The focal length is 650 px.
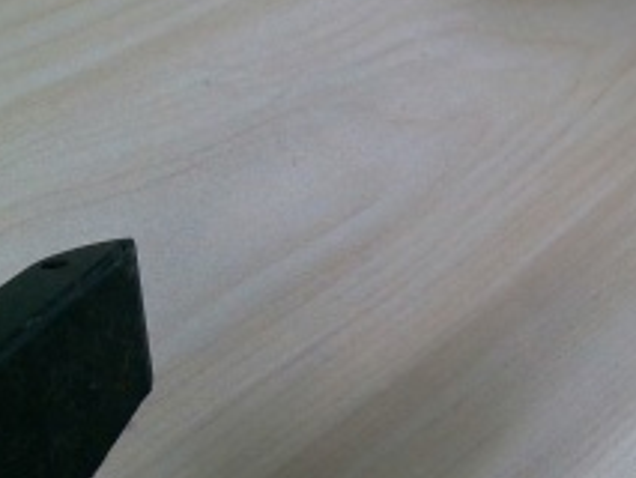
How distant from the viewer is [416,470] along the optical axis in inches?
5.00

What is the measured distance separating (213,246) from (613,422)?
0.308ft

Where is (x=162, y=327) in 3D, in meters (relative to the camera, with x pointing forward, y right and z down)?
(0.136, -0.030, 0.018)

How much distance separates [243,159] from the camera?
148 mm

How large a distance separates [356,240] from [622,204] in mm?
65

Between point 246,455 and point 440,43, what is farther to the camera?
point 440,43

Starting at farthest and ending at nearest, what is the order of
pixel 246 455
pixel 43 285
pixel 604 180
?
pixel 604 180 > pixel 246 455 > pixel 43 285

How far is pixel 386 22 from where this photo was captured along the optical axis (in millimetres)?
162

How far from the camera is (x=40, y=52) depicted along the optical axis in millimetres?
155

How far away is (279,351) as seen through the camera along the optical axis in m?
0.135

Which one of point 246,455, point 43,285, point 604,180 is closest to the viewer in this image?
point 43,285

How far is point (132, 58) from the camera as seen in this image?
156 mm

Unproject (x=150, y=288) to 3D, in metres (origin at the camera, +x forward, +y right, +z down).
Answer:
(0.138, -0.033, 0.010)

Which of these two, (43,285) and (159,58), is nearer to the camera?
(43,285)

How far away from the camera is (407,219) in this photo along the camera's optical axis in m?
0.145

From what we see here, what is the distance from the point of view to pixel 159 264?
0.459 feet

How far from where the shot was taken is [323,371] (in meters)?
0.133

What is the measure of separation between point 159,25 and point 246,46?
0.020 metres

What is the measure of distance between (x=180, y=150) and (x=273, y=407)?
59 millimetres

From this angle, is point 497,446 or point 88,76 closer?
point 497,446

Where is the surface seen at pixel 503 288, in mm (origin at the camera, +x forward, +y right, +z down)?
(140, 41, 11)

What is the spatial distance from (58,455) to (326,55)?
0.112 metres

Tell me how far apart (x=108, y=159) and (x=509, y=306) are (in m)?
0.092
